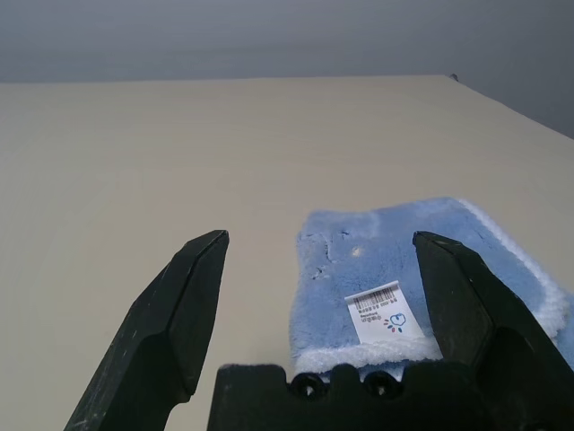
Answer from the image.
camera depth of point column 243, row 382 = 6 cm
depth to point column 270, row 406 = 6 cm
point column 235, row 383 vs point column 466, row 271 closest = Point column 235, row 383
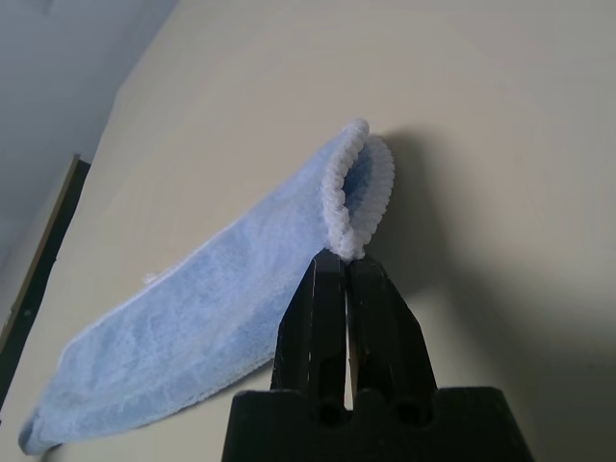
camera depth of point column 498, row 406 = 6 cm
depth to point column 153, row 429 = 25 cm
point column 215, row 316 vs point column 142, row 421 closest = Point column 215, row 316
